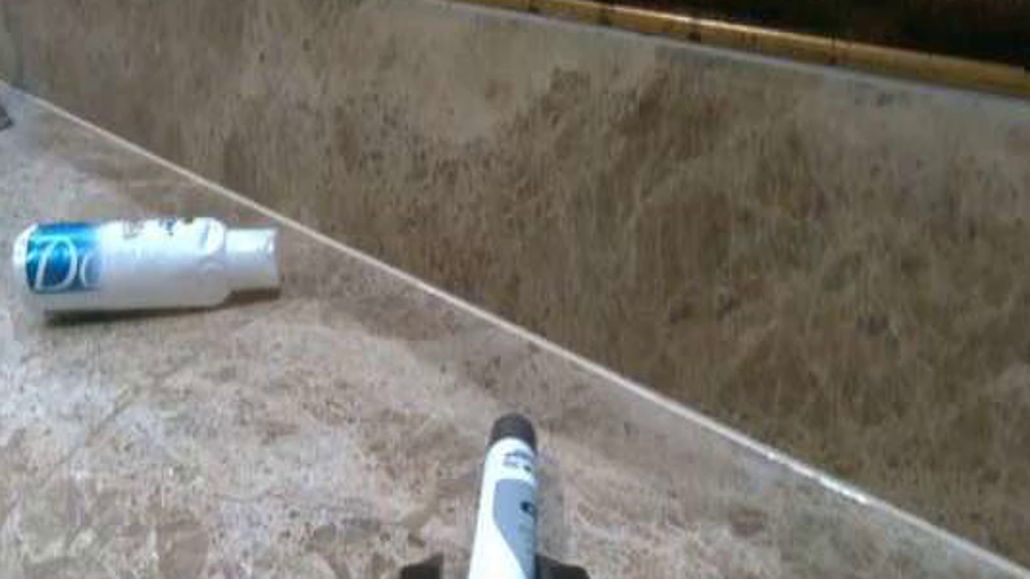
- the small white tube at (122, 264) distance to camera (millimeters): 348
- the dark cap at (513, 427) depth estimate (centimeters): 25.9
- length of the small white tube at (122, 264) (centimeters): 13.8
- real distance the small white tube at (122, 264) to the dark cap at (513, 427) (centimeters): 23.7
